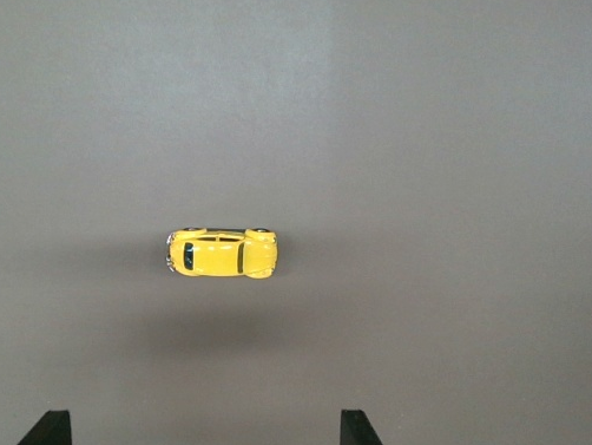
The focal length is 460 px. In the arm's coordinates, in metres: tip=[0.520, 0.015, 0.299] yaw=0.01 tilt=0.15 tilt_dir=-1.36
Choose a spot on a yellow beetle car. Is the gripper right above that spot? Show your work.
Yellow beetle car: pixel (221, 253)
Spot straight below the gripper: (215, 244)
Gap right in the image ≈ 0.005 m
Gap up in the image ≈ -0.007 m
Image right, in the arm's axes = (cos(yaw), sin(yaw)) = (cos(0.01), sin(0.01)) = (1.000, 0.010)
Image up, in the arm's axes = (-sin(yaw), cos(yaw)) = (-0.010, 1.000)
Move = gap right * image right + gap up * image up = 0.005 * (1.000, 0.010) + (-0.007) * (-0.010, 1.000) = (0.005, -0.007) m
New position = tip + move = (0.520, 0.015) + (0.005, -0.007) = (0.525, 0.008) m
Length of the move = sqrt(0.005^2 + (-0.007)^2) = 0.009 m
Lined up (within 0.02 m)? 0.009 < 0.02, so yes
